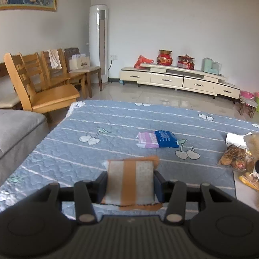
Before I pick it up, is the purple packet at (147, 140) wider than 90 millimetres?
No.

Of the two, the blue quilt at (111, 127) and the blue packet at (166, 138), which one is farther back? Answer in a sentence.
Seen from the camera, of the blue quilt at (111, 127) and the blue packet at (166, 138) the further one is the blue quilt.

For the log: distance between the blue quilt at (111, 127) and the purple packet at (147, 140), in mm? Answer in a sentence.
As the crow flies, the blue quilt at (111, 127) to the purple packet at (147, 140) is 132 millimetres.

